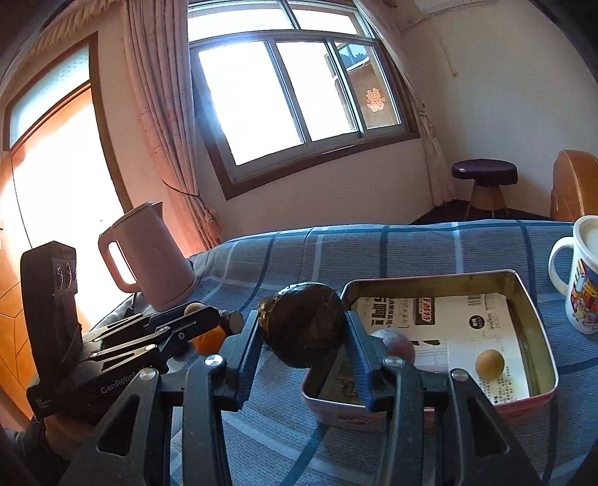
Camera-to-large dark brown fruit range, in cm?
=> About 10.0 centimetres
I'm curious how wide the large dark brown fruit is. (in cm)
=> About 4.1 centimetres
